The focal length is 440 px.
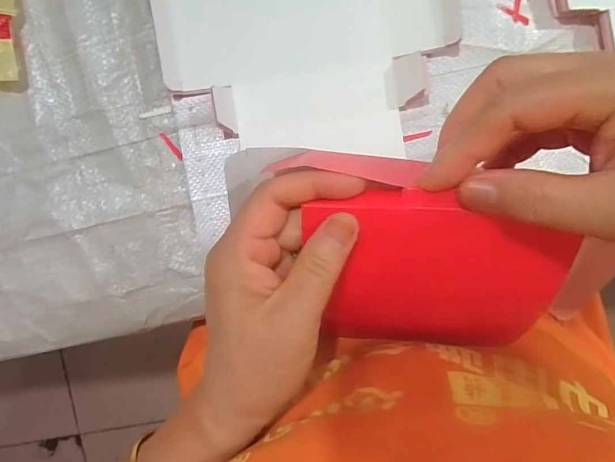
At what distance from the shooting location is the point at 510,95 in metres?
0.179

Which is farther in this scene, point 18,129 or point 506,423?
point 18,129

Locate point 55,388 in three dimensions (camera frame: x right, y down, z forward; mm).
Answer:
(-779, 485, 1289)

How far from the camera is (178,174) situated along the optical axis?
35.2 centimetres

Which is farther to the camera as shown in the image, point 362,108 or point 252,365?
point 362,108

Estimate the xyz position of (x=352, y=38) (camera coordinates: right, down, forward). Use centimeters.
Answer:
(3.4, -15.4, 35.1)

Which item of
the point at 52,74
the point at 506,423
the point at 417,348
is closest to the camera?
the point at 506,423

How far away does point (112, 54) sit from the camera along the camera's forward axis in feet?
1.106

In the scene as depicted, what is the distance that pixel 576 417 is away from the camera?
0.657 ft

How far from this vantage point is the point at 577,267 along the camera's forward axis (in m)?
0.299

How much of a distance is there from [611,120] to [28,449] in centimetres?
139.3

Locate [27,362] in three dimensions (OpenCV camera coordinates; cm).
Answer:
(-81.0, 37.8, 119.4)

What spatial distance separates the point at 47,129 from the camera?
1.123 feet

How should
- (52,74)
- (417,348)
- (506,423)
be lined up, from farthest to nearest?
(52,74) → (417,348) → (506,423)

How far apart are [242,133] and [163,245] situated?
4.48 inches

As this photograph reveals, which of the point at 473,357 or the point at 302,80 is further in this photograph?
the point at 302,80

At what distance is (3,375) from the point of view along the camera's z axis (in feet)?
3.815

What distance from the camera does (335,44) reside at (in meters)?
0.353

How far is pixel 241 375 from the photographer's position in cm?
20.6

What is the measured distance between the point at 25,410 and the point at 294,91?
1.374m

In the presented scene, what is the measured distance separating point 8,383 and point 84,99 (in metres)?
1.205

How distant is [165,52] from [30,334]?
0.266 meters

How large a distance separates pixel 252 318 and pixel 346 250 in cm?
5.5
